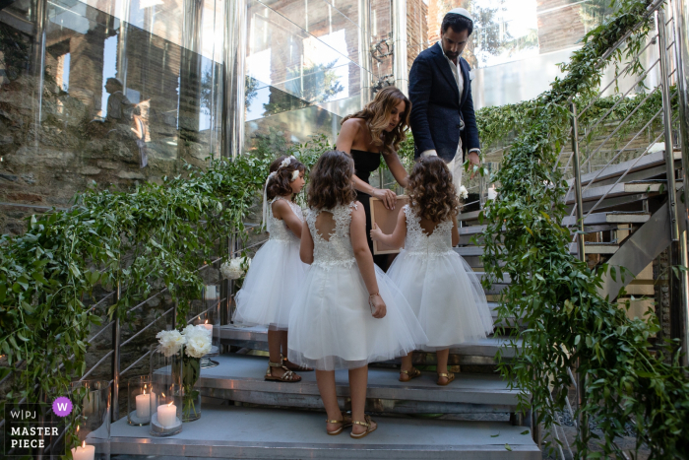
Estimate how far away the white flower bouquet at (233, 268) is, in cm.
366.0
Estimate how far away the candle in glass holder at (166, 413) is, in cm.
263.1
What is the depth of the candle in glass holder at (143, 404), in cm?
278.9
